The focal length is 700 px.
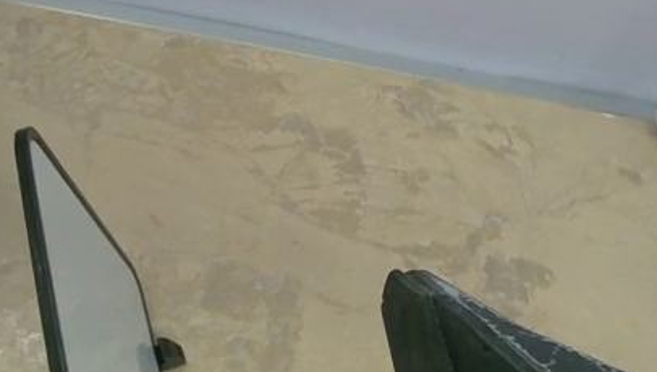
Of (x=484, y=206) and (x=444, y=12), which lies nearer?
(x=484, y=206)

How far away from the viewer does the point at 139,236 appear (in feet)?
1.607

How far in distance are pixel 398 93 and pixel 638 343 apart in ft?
0.909

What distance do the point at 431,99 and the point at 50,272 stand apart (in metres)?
0.466

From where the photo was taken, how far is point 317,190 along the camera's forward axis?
0.558 m

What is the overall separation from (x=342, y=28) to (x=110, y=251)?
0.359m

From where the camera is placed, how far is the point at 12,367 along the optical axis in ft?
1.365

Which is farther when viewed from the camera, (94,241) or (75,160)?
(75,160)

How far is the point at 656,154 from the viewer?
0.698 m

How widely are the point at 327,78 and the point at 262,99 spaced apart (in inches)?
2.70

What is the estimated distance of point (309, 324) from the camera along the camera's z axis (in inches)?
19.58

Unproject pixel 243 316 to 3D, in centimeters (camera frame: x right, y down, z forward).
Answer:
(-6.0, 9.1, 48.4)

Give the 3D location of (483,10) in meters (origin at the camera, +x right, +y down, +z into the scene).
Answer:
(0.136, -0.157, 0.643)

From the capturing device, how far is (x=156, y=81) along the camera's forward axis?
22.22 inches

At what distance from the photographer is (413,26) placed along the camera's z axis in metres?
0.658

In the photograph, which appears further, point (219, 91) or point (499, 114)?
point (499, 114)

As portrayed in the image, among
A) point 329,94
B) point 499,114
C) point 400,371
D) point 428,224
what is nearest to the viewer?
point 400,371

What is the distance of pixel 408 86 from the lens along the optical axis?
64.9 cm

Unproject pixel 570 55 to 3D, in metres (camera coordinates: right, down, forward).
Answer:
(0.226, -0.124, 0.694)

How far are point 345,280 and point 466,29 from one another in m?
0.280

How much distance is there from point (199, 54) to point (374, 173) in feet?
0.596

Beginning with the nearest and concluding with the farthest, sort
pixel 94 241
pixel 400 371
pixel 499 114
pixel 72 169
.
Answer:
pixel 400 371, pixel 94 241, pixel 72 169, pixel 499 114

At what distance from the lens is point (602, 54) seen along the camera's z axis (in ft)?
2.273
